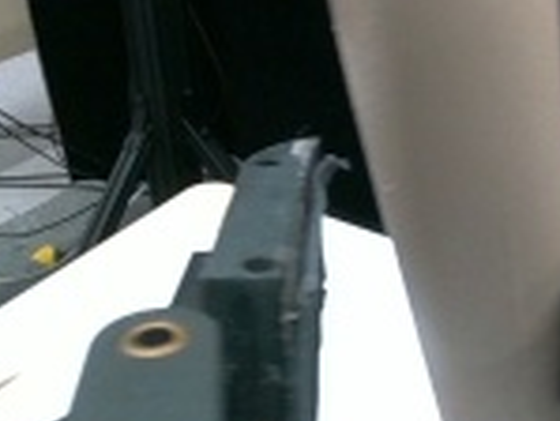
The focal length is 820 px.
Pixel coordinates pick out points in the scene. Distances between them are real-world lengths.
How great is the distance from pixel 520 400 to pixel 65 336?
1.541ft

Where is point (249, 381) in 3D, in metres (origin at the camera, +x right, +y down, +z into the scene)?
(-0.003, 0.016, 0.080)

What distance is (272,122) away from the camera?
1.531 metres

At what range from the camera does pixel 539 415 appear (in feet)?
0.300

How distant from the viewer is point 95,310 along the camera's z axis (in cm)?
55.3

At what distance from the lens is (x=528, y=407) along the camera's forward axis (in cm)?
9.1

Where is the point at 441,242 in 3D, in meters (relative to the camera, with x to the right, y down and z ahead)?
(0.020, 0.004, 0.099)

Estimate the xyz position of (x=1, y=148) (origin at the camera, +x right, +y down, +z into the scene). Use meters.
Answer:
(-0.694, -0.161, 2.142)

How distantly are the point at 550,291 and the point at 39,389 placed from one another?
0.434 m

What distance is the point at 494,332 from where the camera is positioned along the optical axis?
3.34 inches

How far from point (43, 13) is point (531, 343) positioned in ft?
4.778

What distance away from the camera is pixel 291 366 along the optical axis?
80mm

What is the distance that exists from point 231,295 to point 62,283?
0.527m

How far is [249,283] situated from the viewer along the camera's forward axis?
0.260 feet

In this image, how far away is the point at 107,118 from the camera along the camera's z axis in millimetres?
1596

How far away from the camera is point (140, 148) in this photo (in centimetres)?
155.6
